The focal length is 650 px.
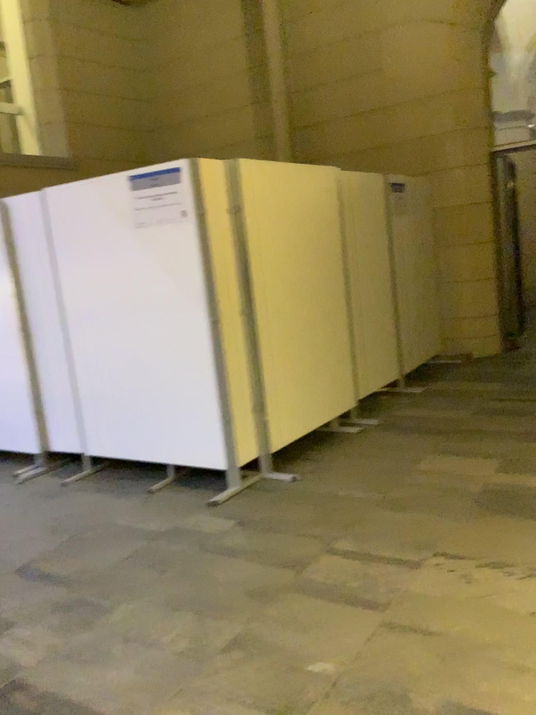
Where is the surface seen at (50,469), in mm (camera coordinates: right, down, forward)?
(-1515, 781, 4541)

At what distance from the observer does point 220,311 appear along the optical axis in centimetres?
383

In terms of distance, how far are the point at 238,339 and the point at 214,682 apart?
7.03 feet

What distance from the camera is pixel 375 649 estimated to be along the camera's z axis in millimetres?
2203

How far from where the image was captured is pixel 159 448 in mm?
4040

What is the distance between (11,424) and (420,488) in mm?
2958

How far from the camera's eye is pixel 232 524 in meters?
3.36

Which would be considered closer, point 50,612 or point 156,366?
point 50,612

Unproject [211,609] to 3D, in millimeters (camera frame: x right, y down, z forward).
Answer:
(-223, 990, 2567)

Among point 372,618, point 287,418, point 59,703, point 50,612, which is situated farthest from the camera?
point 287,418

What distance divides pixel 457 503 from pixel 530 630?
110 centimetres

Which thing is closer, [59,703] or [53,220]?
[59,703]

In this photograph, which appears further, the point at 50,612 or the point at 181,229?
the point at 181,229

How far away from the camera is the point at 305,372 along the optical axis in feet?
14.8

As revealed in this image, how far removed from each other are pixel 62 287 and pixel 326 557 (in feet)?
8.11

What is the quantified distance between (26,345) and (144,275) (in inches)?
49.8

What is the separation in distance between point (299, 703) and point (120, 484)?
2.37 meters

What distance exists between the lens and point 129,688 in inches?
84.6

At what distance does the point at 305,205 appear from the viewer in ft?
14.7

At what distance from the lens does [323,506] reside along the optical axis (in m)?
3.47

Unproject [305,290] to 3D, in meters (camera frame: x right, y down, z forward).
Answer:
(0.26, -0.47, 4.50)

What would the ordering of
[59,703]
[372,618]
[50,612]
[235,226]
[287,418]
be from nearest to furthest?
[59,703], [372,618], [50,612], [235,226], [287,418]

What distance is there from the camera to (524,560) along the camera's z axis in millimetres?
2645
